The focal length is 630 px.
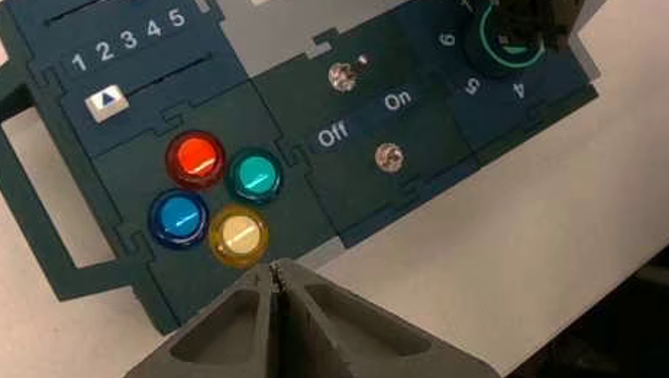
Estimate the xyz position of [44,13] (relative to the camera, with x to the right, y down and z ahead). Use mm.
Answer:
(-157, -95, 318)

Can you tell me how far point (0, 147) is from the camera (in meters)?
0.301

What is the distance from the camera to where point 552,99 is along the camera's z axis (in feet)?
1.368

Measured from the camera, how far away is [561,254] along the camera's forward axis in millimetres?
505

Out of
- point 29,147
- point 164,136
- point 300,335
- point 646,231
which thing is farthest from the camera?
point 646,231

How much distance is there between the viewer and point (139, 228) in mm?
319

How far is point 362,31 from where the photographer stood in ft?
1.251

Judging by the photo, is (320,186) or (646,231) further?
(646,231)

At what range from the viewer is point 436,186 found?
0.381 meters

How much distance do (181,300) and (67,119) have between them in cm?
11.4

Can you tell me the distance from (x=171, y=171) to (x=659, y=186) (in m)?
0.406

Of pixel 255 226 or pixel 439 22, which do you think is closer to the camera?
pixel 255 226

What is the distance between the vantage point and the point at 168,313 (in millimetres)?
318

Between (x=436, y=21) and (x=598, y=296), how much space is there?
0.834 ft

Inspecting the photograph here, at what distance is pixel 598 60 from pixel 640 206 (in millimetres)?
122

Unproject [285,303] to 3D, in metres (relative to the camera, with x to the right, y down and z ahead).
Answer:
(-0.010, 0.022, 0.120)

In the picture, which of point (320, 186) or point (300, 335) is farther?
point (320, 186)

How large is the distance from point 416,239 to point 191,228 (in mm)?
197

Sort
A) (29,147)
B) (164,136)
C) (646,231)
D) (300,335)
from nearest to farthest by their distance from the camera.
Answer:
(300,335) → (164,136) → (29,147) → (646,231)

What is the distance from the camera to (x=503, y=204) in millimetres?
495

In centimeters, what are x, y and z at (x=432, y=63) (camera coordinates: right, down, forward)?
(5.7, -7.7, 39.3)

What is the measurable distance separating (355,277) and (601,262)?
0.199 meters

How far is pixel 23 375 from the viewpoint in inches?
14.39
